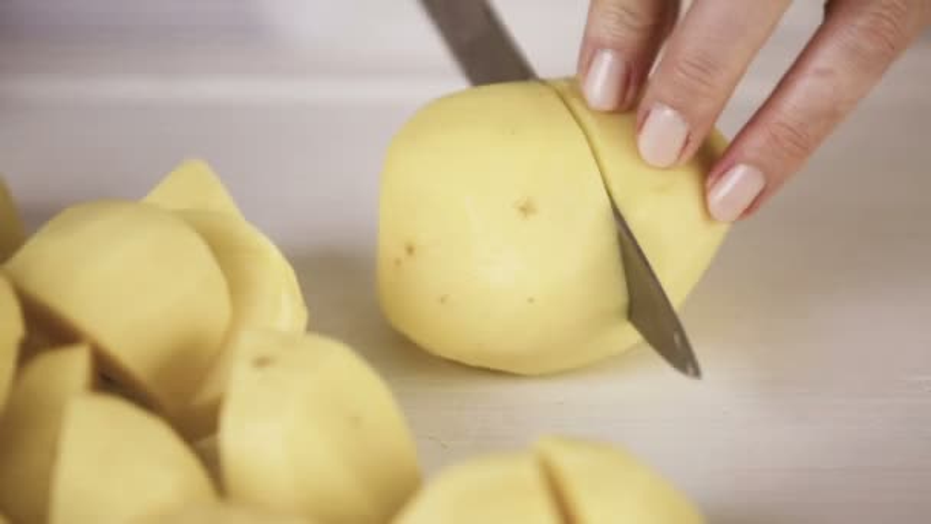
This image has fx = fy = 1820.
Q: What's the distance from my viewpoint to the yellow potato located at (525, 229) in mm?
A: 414
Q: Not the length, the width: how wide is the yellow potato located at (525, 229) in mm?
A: 67
